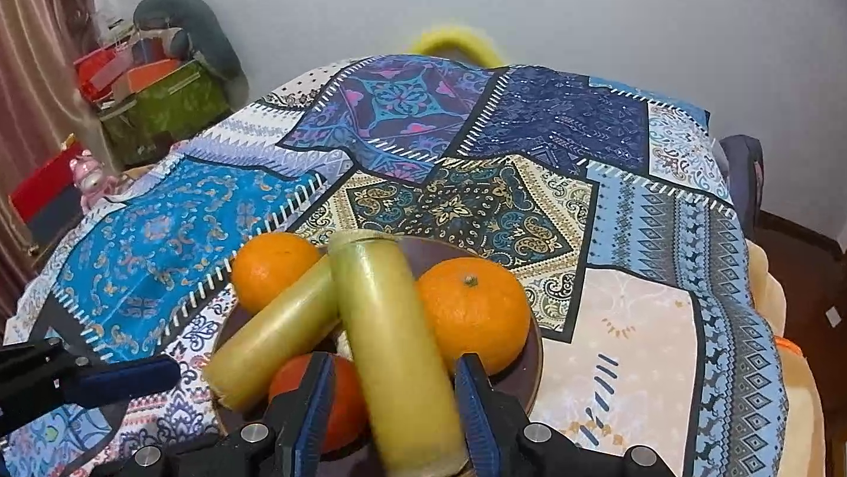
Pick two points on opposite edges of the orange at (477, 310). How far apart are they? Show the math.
True size ≈ 6.1 cm
Endpoints: (461, 258), (496, 372)
Apparent size = sqrt((496 - 461)^2 + (372 - 258)^2) = 119 px
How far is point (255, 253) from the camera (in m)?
0.212
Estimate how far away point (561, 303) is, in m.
0.227
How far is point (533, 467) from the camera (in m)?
0.068
